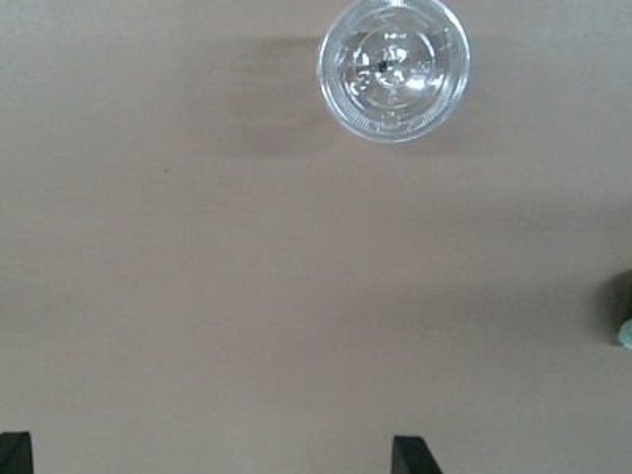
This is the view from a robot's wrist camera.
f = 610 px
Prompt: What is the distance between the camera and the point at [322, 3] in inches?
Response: 20.6 inches

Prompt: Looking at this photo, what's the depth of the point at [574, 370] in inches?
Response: 24.9 inches

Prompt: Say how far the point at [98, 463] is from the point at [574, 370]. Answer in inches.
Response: 19.6 inches

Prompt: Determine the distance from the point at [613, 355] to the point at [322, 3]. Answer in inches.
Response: 17.4 inches

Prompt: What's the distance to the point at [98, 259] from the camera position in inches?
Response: 22.5 inches

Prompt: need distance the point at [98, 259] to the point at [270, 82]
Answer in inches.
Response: 9.2 inches

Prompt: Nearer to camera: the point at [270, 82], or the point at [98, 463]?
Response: the point at [270, 82]

